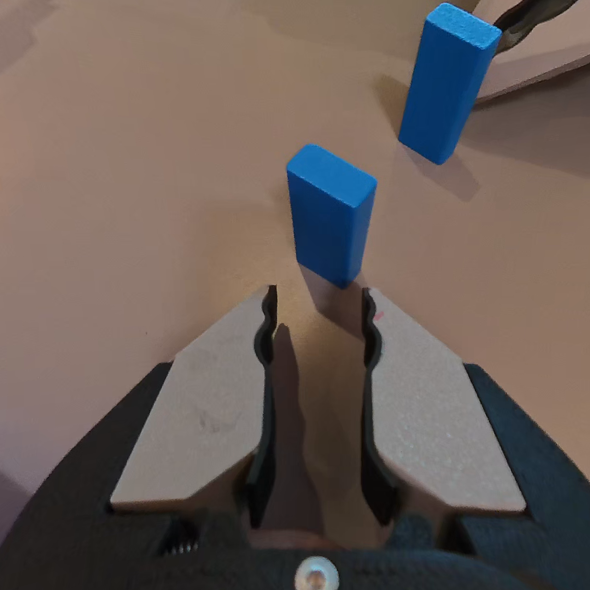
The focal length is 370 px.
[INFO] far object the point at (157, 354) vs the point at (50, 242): The point at (50, 242)
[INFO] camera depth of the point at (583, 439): 13.8 cm
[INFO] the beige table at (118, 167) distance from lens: 21.5 cm
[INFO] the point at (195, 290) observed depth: 18.0 cm
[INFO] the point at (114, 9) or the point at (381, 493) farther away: The point at (114, 9)
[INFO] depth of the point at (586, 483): 6.0 cm
